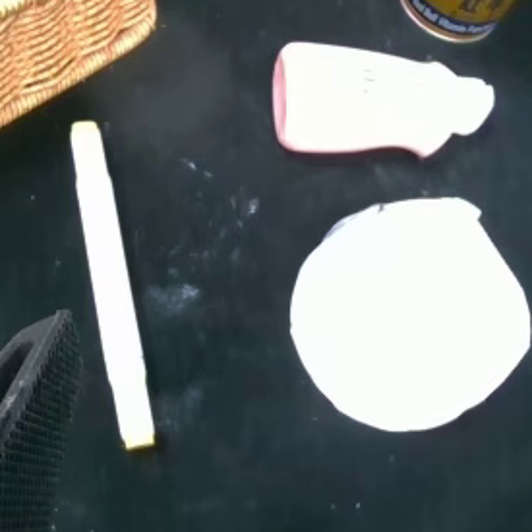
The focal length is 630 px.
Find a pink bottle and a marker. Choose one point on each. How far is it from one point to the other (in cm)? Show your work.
Pink bottle: at (372, 99), depth ≈ 30.8 cm
Marker: at (113, 279), depth ≈ 27.2 cm
Gap in the image plane ≈ 15.1 cm
Depth gap = 30.8 − 27.2 = 3.6 cm
Total distance = √(gap in the image plane² + depth gap²) = √(15.1² + 3.6²) = 15.5 cm
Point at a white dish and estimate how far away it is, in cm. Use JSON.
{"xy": [413, 316], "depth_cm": 27.2}
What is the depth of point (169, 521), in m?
0.259
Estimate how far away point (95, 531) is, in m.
0.253
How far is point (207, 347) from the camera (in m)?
0.284
